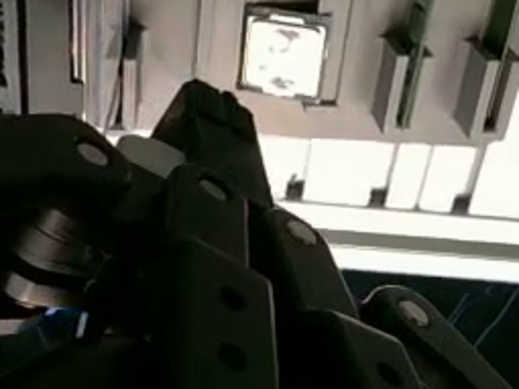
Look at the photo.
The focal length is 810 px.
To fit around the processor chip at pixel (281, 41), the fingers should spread 3.3 centimeters.
